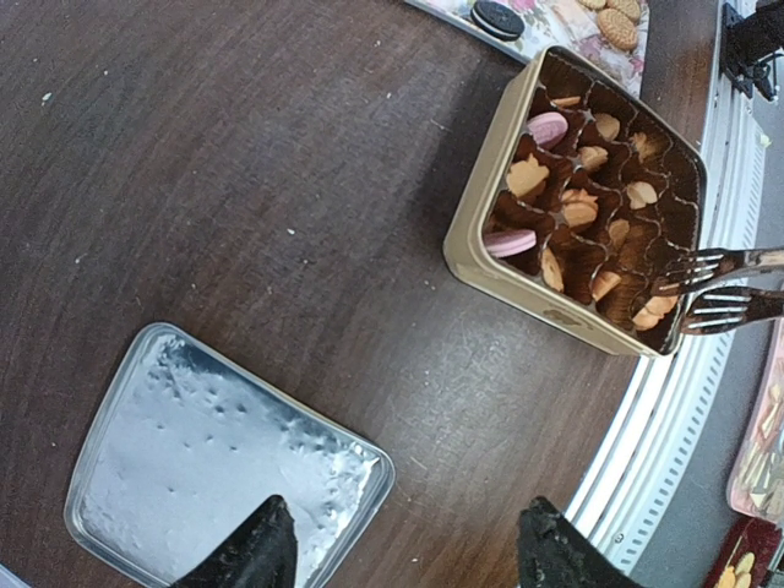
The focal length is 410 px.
[request] How far is the metal rail at pixel 686,403 from the end of the gripper fingers in inches? Tell me briefly.
[reply] About 14.2 inches from the metal rail at pixel 686,403.
[request] How far must you still advance to be level with the lid at pixel 207,453 in inches? Answer in a sentence.
[reply] The lid at pixel 207,453 is 4.3 inches ahead.
[request] The gripper must shift which way to line up with the lid at pixel 207,453, left or right? Tell me briefly.
[reply] Left!
